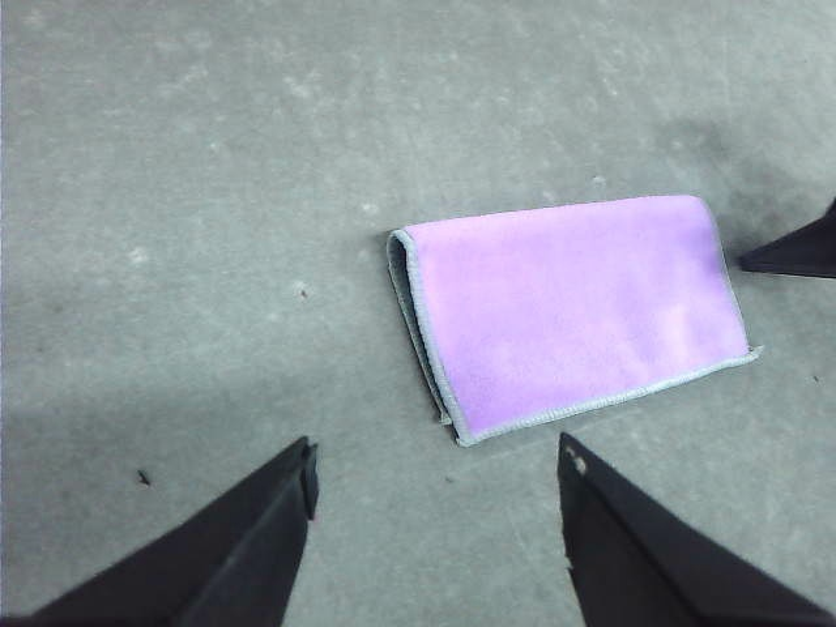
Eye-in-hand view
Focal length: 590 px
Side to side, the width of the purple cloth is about 12.7 centimeters.
